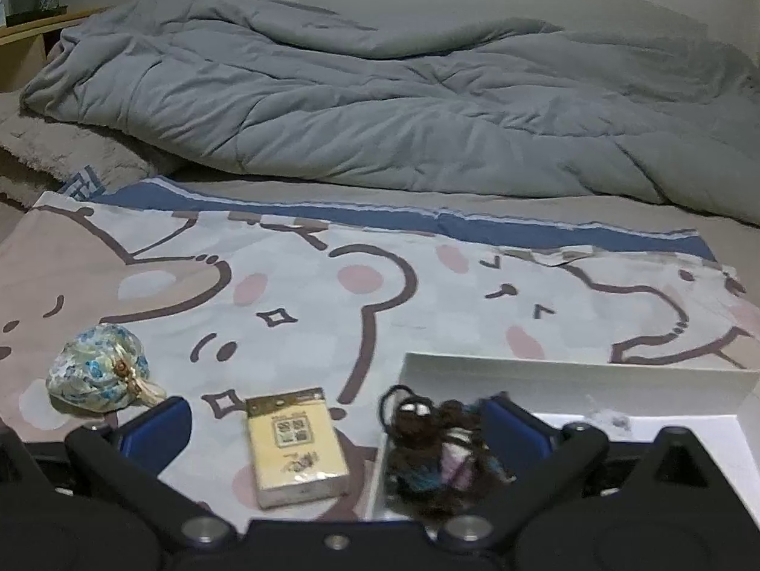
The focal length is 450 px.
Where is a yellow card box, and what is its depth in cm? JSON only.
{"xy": [295, 447], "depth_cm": 25.8}
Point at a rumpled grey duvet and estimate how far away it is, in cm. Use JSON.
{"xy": [392, 111], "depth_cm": 66.2}
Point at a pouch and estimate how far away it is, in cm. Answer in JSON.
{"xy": [99, 374], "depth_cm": 29.7}
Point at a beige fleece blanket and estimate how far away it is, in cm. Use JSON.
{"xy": [29, 153], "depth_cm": 57.8}
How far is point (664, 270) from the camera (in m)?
0.429
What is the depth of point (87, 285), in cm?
44.0
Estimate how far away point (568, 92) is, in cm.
65.7
